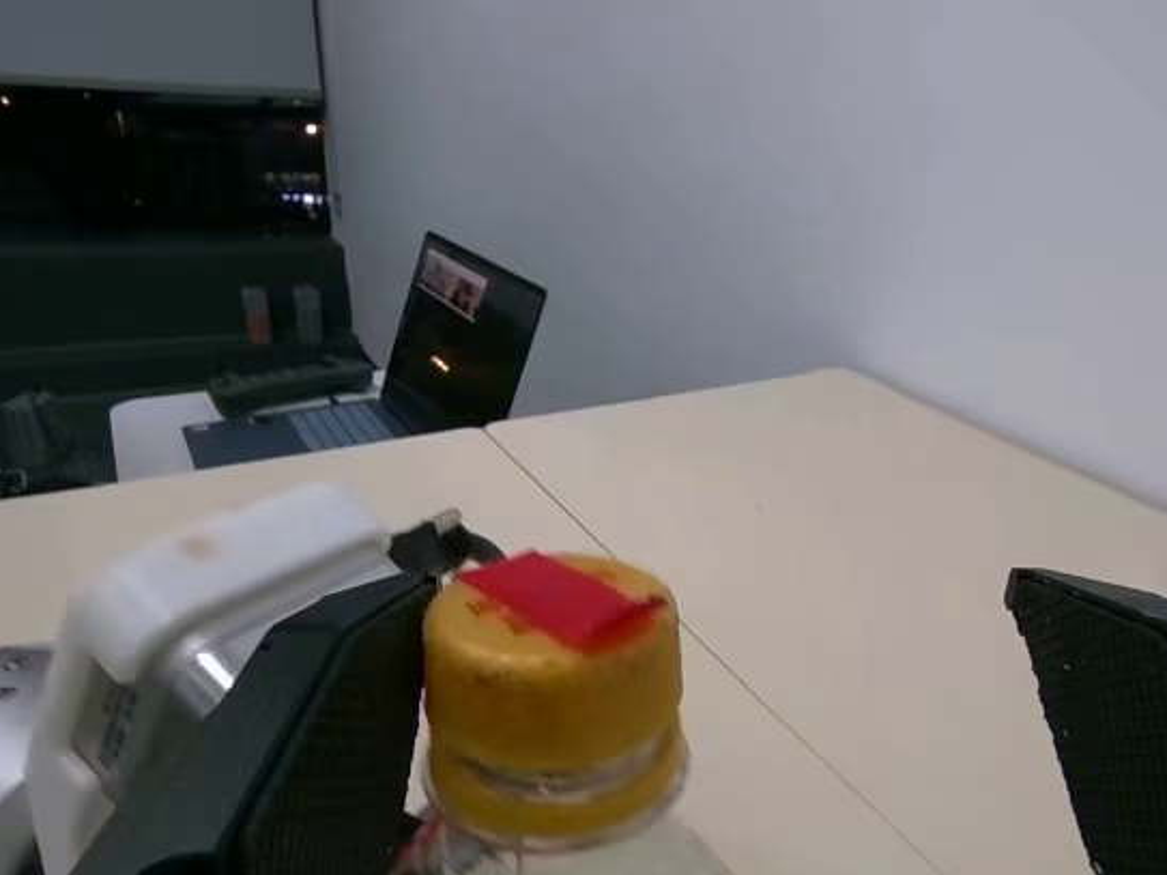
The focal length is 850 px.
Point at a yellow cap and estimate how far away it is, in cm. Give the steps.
Pixel: (557, 742)
Edges: (425, 702), (681, 690)
Span in the image = sqrt((681 - 425)^2 + (702 - 690)^2) = 256 px
True span ≈ 2.7 cm
Depth = focal length * true span / span in the image = 850 * 2.7 / 256 = 9.0 cm
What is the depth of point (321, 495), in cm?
12.8
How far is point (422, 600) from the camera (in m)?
0.09
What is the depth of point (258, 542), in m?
0.12
